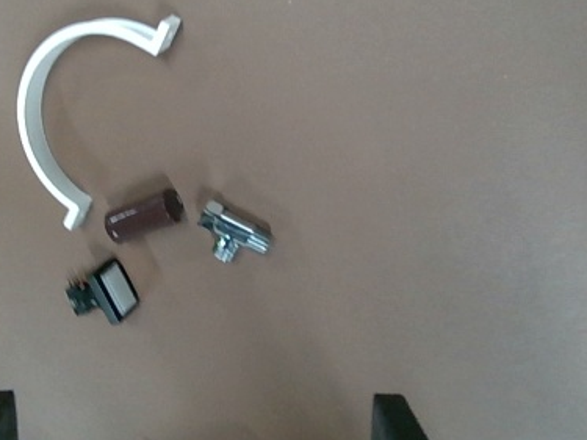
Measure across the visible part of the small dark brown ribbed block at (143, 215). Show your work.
True size ≈ 6.9 cm
Edge pixels: (105, 228), (182, 203)
Size in pixels = √((182 − 105)² + (228 − 203)²) = 81 px
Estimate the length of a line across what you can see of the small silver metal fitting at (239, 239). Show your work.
True size ≈ 5.9 cm
Edge pixels: (200, 217), (264, 254)
Size in pixels = √((264 − 200)² + (254 − 217)²) = 74 px
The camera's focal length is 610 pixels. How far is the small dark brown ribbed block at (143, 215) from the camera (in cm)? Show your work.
Depth = focal length × true size / size in pixels = 610 × 6.9 / 81 = 52.0 cm
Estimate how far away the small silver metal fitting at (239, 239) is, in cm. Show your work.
Depth = focal length × true size / size in pixels = 610 × 5.9 / 74 = 48.6 cm
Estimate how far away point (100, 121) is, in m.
0.500
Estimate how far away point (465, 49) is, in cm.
40.6
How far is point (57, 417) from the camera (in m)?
0.633
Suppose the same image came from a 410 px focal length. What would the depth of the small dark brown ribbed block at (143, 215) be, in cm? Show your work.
Depth = focal length × true size / size in pixels = 410 × 6.9 / 81 = 34.9 cm
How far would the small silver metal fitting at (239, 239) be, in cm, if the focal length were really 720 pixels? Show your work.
Depth = focal length × true size / size in pixels = 720 × 5.9 / 74 = 57.4 cm
